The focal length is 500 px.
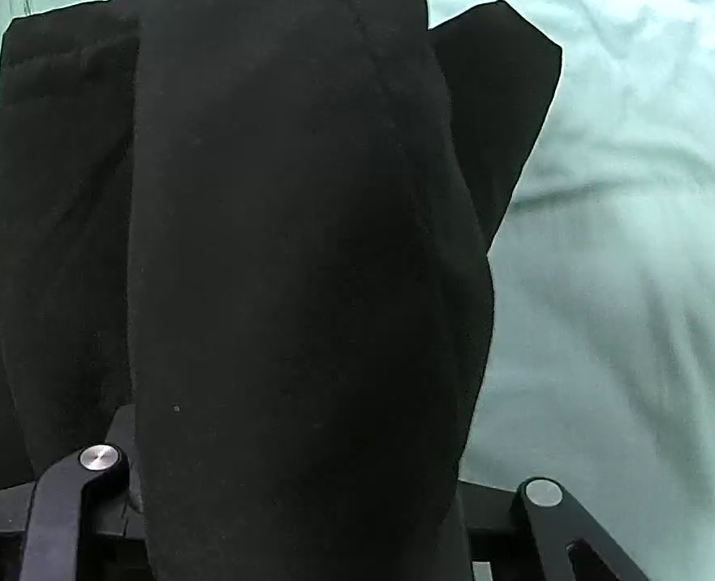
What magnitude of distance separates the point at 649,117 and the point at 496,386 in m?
0.169

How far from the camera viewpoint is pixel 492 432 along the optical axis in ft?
0.719

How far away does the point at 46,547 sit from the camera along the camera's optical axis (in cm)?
5.7

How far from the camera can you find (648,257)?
218 millimetres

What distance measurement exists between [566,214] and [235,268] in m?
0.214

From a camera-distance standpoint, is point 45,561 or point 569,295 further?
point 569,295

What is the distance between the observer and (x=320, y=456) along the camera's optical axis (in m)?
0.064

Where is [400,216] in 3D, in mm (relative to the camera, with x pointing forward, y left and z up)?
(72, -6, 11)

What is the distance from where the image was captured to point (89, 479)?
0.243 ft

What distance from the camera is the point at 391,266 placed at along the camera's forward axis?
71 mm

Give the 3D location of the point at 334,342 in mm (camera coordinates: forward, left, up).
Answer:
(67, 3, -7)

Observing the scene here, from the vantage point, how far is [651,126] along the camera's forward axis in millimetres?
233

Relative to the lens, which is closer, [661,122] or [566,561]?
[566,561]

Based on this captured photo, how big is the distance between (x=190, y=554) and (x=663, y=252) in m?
0.239

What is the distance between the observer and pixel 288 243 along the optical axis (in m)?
0.069

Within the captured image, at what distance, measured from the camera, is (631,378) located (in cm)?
20.4

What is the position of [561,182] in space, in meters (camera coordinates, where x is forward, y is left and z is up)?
(0.248, -0.111, 0.053)

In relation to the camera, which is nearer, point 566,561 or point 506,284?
point 566,561

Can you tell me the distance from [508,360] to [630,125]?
147 millimetres

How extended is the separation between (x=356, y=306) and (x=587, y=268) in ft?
0.646

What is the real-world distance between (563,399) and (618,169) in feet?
0.399
